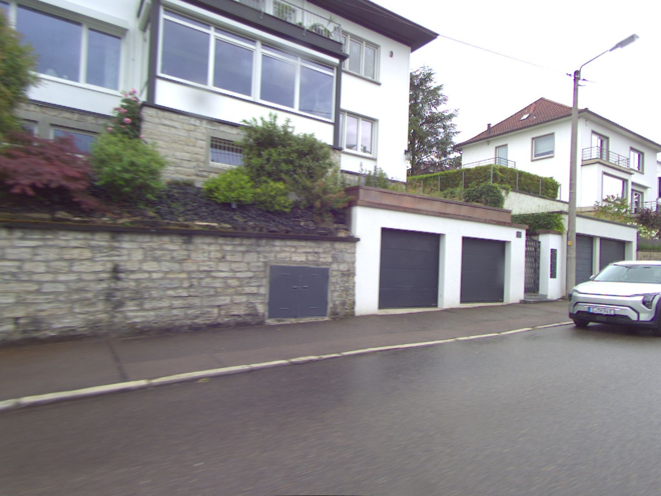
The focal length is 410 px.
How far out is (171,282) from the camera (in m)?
7.49

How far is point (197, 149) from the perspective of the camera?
10991 millimetres

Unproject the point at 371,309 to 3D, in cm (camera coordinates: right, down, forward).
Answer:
(103, 151, 1038)

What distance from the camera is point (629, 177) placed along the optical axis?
31860 mm

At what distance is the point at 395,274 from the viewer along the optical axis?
11.1 m

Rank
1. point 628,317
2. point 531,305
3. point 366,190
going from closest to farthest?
1. point 628,317
2. point 366,190
3. point 531,305

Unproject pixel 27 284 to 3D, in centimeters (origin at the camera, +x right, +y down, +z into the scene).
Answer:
(-481, 55, 634)

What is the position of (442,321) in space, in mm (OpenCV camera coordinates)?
(2610, 1653, 9527)

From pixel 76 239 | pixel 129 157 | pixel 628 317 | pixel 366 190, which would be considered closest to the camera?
pixel 76 239

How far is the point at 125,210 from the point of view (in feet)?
24.7

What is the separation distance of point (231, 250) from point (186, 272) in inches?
38.4

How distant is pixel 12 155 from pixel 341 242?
652cm

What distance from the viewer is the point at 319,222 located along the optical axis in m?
10.0

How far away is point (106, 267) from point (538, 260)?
46.4ft

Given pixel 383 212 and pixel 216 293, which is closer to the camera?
pixel 216 293

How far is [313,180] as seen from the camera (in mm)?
10344

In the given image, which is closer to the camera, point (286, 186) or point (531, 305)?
point (286, 186)

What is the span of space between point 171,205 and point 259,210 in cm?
193

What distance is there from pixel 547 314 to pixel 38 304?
11.4 metres

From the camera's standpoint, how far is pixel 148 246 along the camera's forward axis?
7369 mm

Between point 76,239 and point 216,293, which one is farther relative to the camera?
point 216,293

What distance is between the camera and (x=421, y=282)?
38.4 feet

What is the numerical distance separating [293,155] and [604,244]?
49.7 ft
